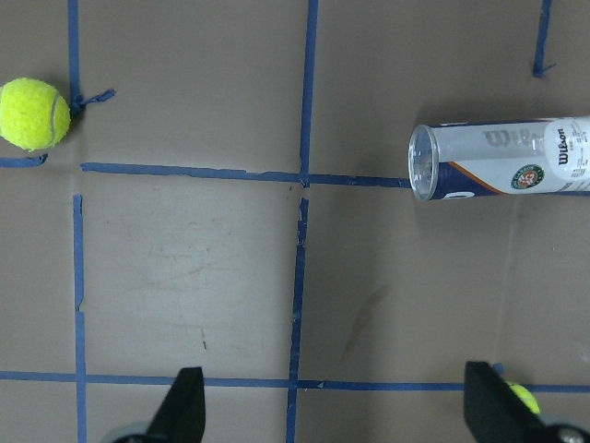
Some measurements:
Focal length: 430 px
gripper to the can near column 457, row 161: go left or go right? right
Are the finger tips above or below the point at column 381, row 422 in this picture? above
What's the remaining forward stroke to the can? 24.3 centimeters
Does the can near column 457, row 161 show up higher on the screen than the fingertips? yes
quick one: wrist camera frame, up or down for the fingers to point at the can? up
